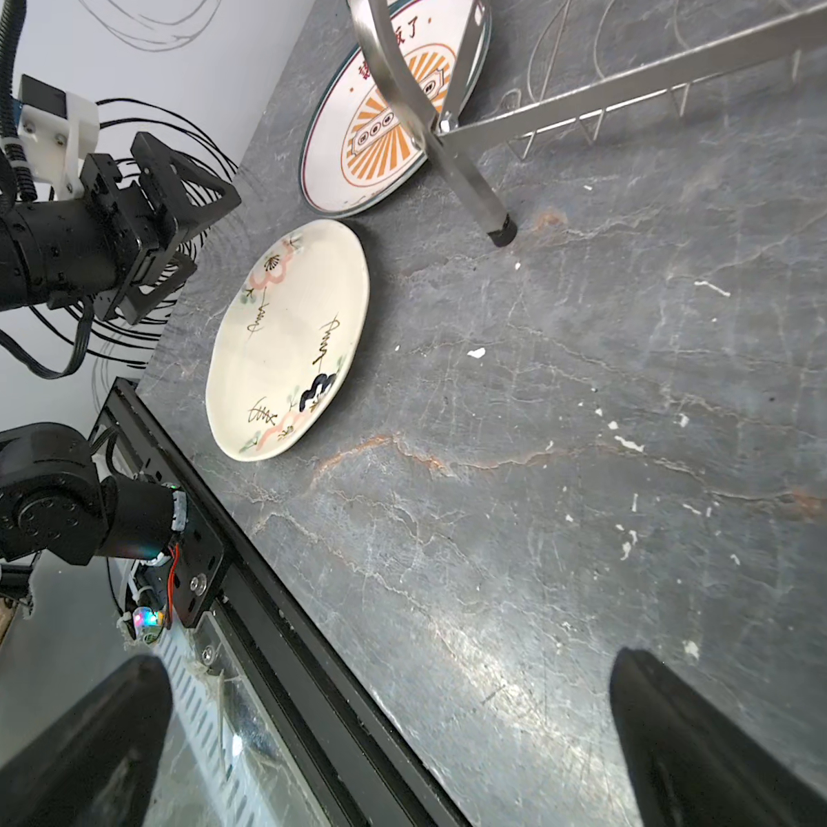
[request] Which way do you shift the gripper sideways to widen the gap between it and the white flower plate near column 359, row 156?
A: right B: left
[reply] A: right
[request] What lateral direction should the gripper take to approach the cream flowered plate near column 290, row 329?
A: left B: right
[reply] A: left
[request] Would a 99 centimeters forward shift leave the gripper's fingertips beyond the white flower plate near column 359, row 156?
A: No B: Yes
[reply] B: Yes
[request] As seen in the frame, should the white flower plate near column 359, row 156 be carried up or down to reach the cream flowered plate near column 290, row 329?
A: down B: up
[reply] A: down
